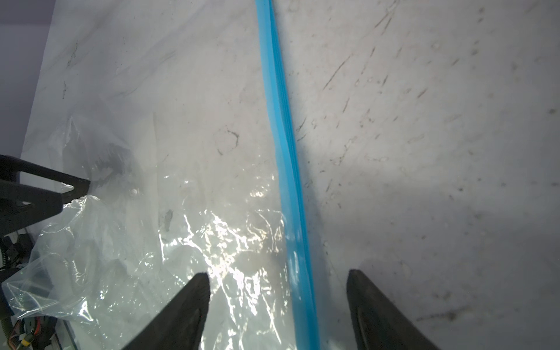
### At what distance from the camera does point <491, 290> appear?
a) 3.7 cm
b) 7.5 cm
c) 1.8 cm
b

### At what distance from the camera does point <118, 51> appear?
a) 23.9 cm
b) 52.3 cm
a

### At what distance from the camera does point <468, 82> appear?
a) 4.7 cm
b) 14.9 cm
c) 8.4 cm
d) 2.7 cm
c

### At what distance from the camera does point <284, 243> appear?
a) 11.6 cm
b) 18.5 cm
a

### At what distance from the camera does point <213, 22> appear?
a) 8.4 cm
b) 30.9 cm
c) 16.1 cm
c

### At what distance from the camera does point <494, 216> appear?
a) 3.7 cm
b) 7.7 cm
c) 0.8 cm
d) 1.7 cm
b

